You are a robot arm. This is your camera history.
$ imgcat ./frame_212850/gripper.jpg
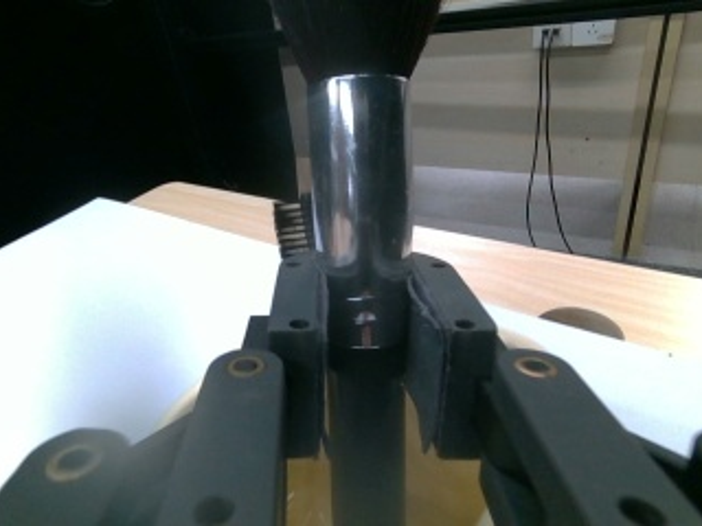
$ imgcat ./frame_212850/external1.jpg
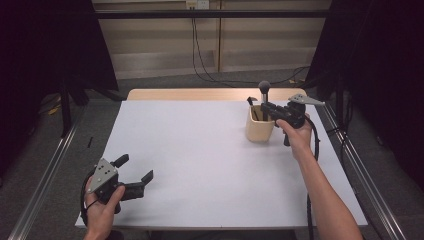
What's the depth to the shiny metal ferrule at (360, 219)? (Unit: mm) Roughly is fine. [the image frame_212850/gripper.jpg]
85mm.
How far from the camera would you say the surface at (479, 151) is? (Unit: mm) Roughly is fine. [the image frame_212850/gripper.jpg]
1418mm.
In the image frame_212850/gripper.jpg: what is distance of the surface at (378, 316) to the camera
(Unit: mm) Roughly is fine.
91mm.
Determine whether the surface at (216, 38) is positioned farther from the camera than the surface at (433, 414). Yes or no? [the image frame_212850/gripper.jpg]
Yes.
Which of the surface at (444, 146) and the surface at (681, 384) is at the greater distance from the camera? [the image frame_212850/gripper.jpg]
The surface at (444, 146).
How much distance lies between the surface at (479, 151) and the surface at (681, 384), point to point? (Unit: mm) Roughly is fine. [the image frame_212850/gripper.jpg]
1264mm.
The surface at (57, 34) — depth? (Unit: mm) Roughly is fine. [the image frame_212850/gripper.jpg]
1150mm.
